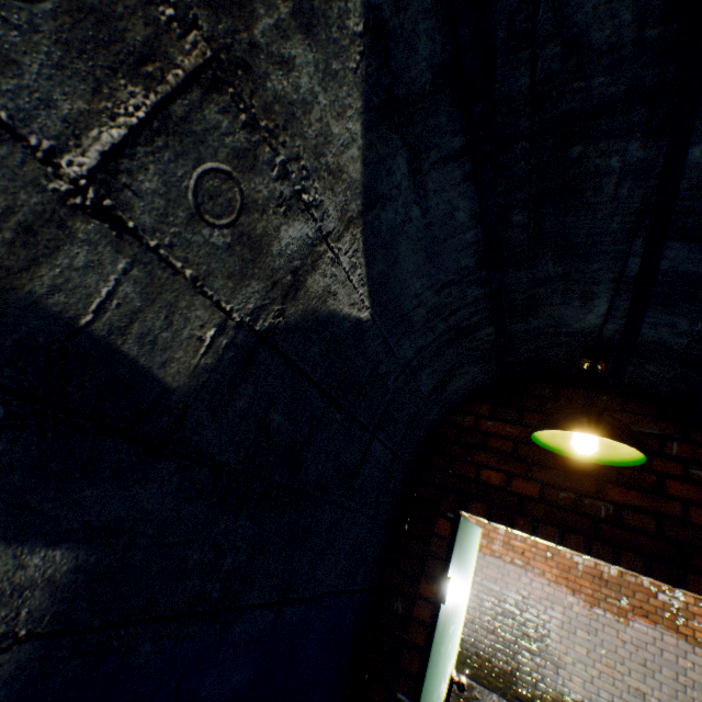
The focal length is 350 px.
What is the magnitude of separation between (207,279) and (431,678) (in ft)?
7.74

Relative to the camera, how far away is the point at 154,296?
26.7 inches

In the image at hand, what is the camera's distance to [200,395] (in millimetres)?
804

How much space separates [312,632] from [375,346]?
3.84 ft

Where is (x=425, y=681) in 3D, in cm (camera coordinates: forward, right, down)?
(177, 37, 167)

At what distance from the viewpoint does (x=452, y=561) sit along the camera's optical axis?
1.98 meters

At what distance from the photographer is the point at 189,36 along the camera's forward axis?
587 millimetres

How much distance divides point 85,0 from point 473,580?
23.4 feet

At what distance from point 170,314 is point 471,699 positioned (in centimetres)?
694

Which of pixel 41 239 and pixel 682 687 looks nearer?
pixel 41 239

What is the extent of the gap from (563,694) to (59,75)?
24.2ft

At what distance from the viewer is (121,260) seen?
0.62 meters

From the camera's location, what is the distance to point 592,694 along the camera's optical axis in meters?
4.65

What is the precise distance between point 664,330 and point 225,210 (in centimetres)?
178

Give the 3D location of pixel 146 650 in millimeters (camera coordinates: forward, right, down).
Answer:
(776, -452, 663)

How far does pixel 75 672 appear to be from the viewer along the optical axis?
0.65 metres

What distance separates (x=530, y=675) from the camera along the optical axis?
16.3ft

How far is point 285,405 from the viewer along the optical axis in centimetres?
106

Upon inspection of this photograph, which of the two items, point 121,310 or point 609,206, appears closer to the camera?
point 121,310

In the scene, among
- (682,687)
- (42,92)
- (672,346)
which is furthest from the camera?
(682,687)

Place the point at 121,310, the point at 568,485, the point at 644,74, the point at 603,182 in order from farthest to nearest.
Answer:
the point at 568,485 → the point at 603,182 → the point at 644,74 → the point at 121,310

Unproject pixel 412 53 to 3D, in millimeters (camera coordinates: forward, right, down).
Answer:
(777, 137, -660)

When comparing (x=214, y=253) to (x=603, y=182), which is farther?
(x=603, y=182)
